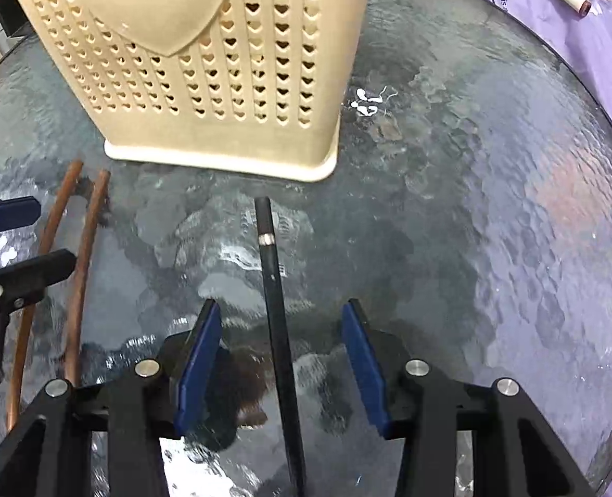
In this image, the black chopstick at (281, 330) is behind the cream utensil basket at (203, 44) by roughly 4.1 cm.
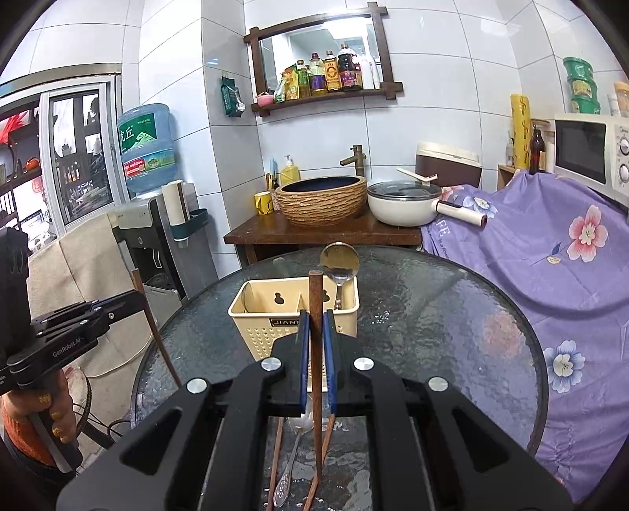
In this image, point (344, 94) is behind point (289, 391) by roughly 87.8 cm.
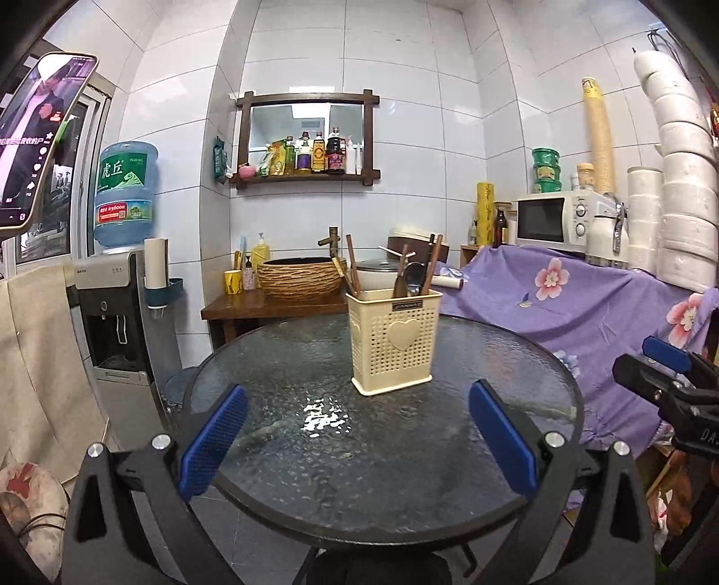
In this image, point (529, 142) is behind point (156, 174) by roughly 24.8 cm.
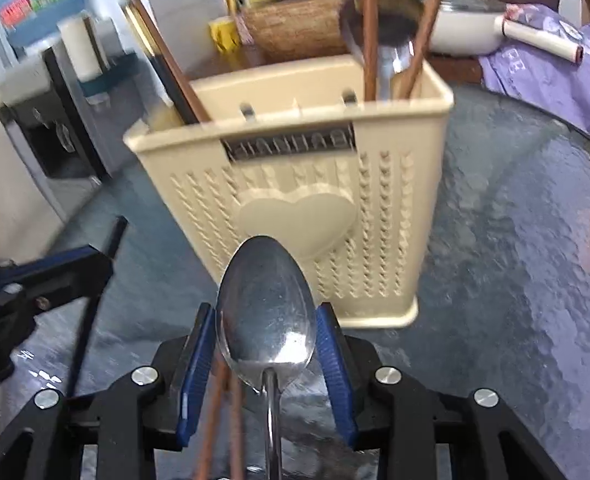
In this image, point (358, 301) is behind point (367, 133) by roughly 8.6 cm.
